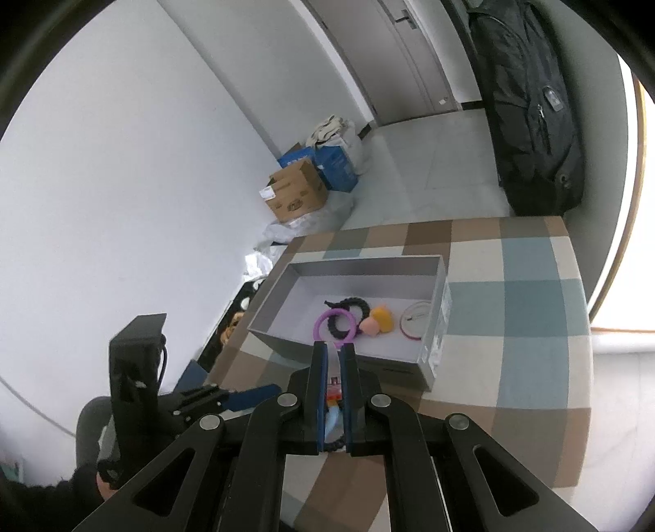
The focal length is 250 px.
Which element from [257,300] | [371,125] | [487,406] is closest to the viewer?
[487,406]

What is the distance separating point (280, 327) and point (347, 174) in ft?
4.309

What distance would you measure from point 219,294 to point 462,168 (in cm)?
136.2

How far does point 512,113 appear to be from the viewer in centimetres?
24.7

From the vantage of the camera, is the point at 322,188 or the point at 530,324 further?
the point at 322,188

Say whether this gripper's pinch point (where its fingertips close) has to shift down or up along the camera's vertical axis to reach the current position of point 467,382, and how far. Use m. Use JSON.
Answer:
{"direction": "down", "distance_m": 0.043}

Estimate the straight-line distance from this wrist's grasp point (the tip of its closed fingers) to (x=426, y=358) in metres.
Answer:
0.071

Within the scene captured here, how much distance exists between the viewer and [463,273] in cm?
24.4

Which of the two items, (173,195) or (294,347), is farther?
(173,195)

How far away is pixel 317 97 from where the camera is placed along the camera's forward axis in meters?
1.560

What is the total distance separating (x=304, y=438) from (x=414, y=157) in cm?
165.9

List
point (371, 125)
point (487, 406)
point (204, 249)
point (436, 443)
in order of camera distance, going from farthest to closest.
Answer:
1. point (371, 125)
2. point (204, 249)
3. point (487, 406)
4. point (436, 443)

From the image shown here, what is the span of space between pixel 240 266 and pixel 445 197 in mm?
1016

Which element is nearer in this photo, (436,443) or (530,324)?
(436,443)

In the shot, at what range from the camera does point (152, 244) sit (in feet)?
2.675

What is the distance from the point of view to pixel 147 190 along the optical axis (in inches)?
30.04

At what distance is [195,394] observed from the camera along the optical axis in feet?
0.645

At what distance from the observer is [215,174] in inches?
39.67

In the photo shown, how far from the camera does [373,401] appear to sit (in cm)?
7.5

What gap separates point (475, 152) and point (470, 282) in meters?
1.364

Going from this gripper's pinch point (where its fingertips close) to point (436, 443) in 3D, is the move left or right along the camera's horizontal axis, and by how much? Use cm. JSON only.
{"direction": "right", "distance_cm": 2.9}

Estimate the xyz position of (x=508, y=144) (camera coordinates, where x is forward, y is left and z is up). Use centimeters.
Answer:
(30.5, -29.6, 23.9)

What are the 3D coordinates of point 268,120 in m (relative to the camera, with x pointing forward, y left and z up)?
(1.241, 0.395, 0.983)

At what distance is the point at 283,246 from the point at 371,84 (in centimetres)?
191.3

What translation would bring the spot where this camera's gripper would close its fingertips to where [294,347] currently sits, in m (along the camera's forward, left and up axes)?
(0.097, 0.038, -0.022)

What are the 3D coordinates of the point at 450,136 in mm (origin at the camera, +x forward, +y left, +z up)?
(1405, -805, 1031)

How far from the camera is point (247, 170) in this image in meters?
1.149
